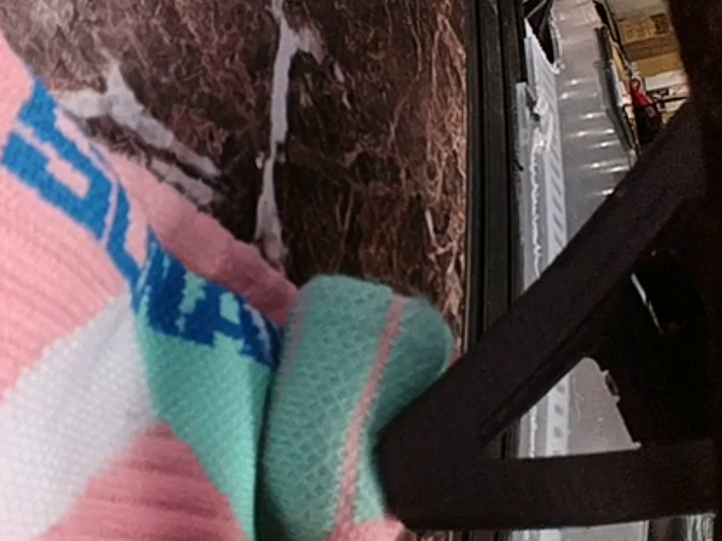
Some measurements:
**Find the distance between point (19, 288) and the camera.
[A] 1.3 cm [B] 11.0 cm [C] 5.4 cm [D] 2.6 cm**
[C]

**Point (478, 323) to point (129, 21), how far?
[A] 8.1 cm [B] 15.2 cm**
[B]

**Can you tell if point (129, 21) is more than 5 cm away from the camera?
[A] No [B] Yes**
[B]

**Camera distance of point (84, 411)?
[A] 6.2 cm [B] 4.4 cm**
[A]

